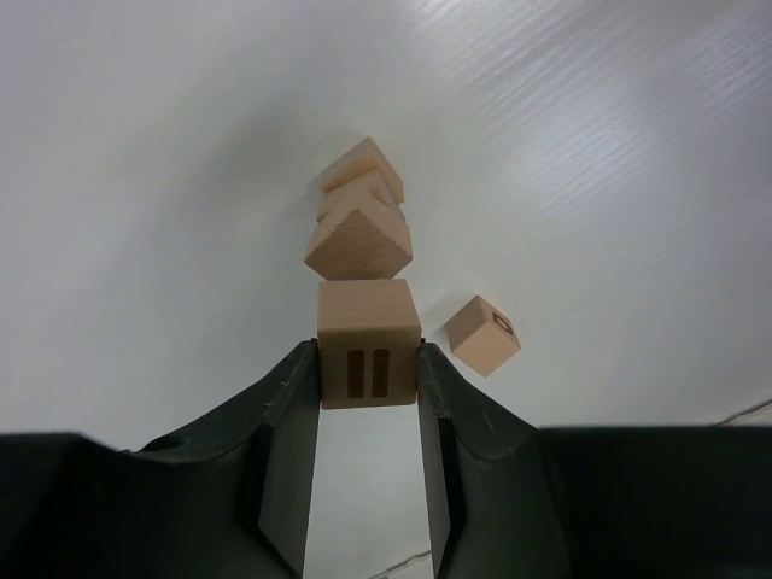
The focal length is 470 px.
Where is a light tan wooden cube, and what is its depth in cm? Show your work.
Pixel: (480, 334)
Edges: (458, 311), (503, 362)
Size in the image = √((503 − 458)² + (362 − 311)²) = 68 px
Physical size ≈ 4.0 cm
Depth = focal length × physical size / size in the image = 470 × 4.0 / 68 = 27.6 cm
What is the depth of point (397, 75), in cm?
22.4
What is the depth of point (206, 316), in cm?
29.2
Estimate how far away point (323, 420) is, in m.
0.339
